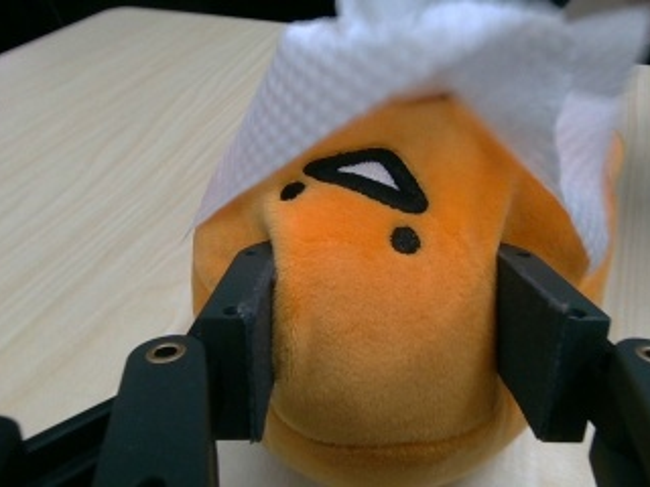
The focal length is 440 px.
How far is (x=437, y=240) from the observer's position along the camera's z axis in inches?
3.44

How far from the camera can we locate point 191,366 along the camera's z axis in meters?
0.064

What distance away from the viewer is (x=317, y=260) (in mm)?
87

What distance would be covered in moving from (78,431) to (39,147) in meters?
0.309

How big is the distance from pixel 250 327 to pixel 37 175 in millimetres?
277

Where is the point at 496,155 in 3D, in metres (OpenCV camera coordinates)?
(0.042, -0.022, 0.107)

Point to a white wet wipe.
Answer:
[480, 61]

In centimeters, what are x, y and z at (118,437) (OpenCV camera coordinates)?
(-2.4, 2.2, 5.2)

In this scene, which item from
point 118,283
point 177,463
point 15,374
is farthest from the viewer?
point 118,283

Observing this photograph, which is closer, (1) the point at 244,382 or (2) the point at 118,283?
(1) the point at 244,382

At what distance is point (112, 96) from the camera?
35.8 cm

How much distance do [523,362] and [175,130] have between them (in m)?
0.289

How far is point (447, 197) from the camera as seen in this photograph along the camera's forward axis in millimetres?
89

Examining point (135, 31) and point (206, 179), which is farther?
point (135, 31)

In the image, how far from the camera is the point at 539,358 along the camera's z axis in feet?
0.244

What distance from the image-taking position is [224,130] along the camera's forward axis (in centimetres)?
30.7

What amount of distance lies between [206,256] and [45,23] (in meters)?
1.613

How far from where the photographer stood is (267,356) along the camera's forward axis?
82mm
